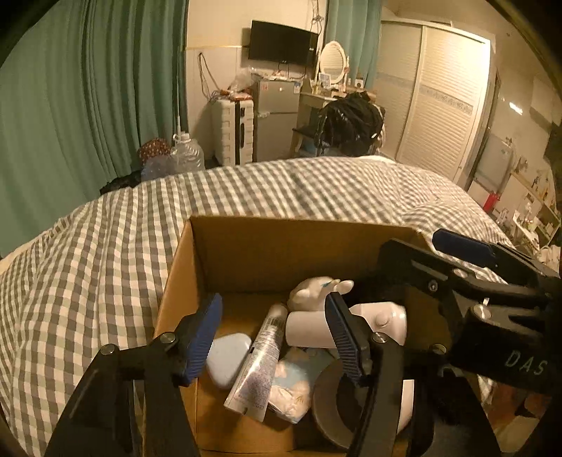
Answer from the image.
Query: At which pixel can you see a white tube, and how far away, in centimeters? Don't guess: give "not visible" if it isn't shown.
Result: (258, 362), 15.6 centimetres
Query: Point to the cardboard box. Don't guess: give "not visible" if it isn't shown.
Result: (267, 246)
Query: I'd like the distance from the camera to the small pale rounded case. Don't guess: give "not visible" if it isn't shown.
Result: 16.5 centimetres
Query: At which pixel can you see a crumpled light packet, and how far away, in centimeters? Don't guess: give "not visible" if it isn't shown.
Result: (292, 390), 14.8 centimetres
